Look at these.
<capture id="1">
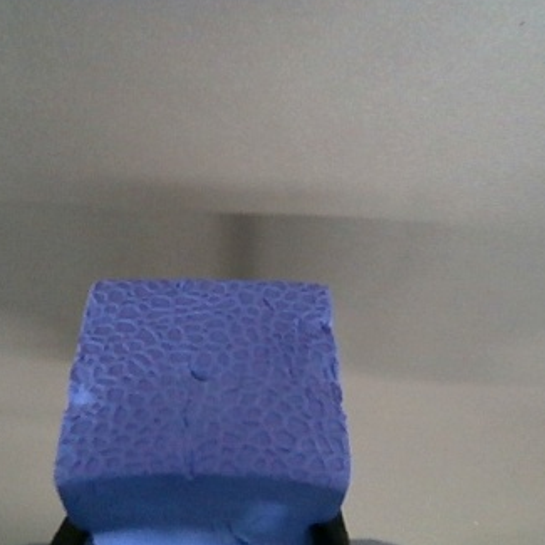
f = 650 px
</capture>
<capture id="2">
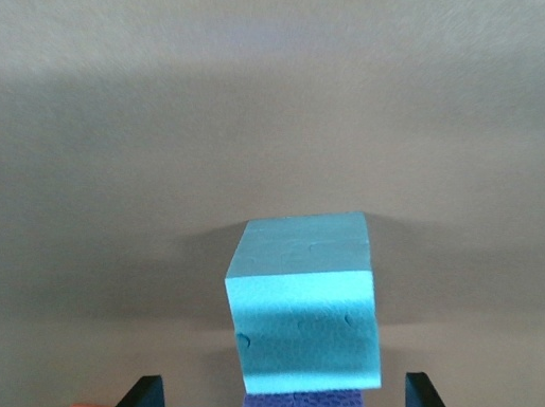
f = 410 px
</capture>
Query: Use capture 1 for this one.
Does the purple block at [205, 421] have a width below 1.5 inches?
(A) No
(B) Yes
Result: A
